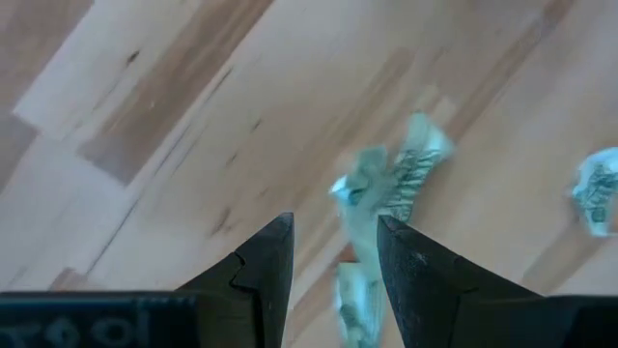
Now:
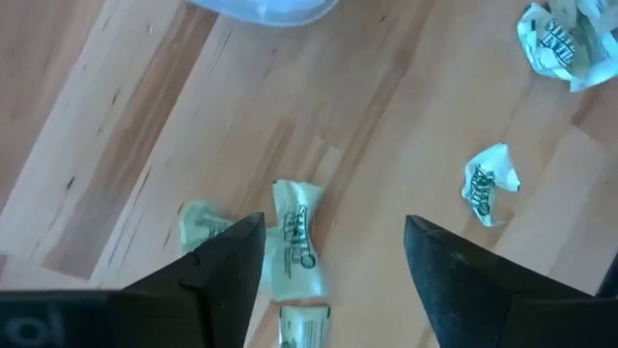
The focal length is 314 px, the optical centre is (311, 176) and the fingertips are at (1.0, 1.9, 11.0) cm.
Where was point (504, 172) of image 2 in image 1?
out of view
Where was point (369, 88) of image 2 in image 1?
[507, 37]
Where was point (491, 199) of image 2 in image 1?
[608, 204]
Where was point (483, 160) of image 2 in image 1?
[609, 159]
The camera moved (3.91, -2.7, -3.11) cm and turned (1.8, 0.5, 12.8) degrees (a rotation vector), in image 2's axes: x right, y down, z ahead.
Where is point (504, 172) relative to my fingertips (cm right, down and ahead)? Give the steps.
Same point in image 1: out of view, so can't triangulate
Depth ≈ 18.3 cm
Right of the camera ≈ 11.4 cm
Down from the camera ≈ -0.3 cm
Offset = (right, down, depth) − fingertips = (11.4, -0.3, 18.3) − (1.0, 1.9, 11.0) = (10.4, -2.2, 7.3) cm
Would the fingertips close on that exact spot? no
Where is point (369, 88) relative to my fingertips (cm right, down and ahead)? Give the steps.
Same point in image 1: (507, 37)
Lens distortion: small
With the camera's turn undone = (507, 37) rotated by (-1.8, -0.5, -12.8) degrees = (467, 11)
Shift in x = 467 − 369 = 98 px
Pixels from centre = 467 − 311 = 156 px
Depth = (focal length × move right − pixels from centre × move ahead) ÷ shift = (314 × 3.91 − 156 × (-3.11)) ÷ 98 = (1227.74 − (-485.16)) ÷ 98 = 1712.9 ÷ 98 = 17.5 cm
Right of the camera = (x − centre x) × depth ÷ focal length = (369 − 311) × 17.5 ÷ 314 = 3.2 cm
Down from the camera = (y − centre y) × depth ÷ focal length = (88 − 176) × 17.5 ÷ 314 = -4.9 cm
Offset = (right, down, depth) − fingertips = (3.2, -4.9, 17.5) − (1.0, 1.9, 11.0) = (2.2, -6.8, 6.5) cm
Would the fingertips close on that exact spot? no
